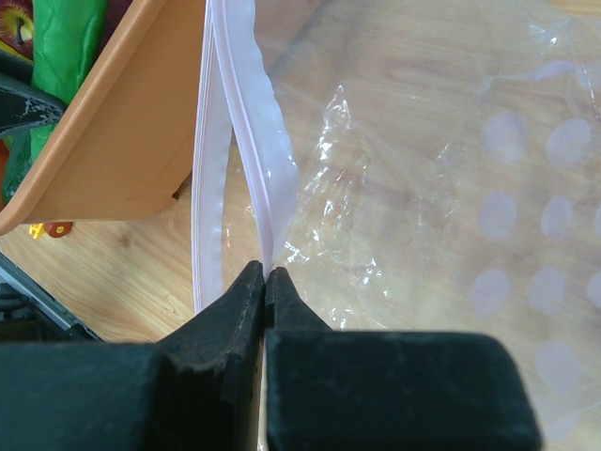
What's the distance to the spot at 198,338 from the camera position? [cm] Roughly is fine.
Around 8 centimetres
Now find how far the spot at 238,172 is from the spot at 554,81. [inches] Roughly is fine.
Around 10 inches
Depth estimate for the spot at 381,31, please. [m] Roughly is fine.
Around 0.32 metres
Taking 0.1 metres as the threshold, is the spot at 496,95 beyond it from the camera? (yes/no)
Yes
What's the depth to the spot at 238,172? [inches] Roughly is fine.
Around 15 inches
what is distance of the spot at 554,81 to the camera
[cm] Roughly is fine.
Around 27 centimetres
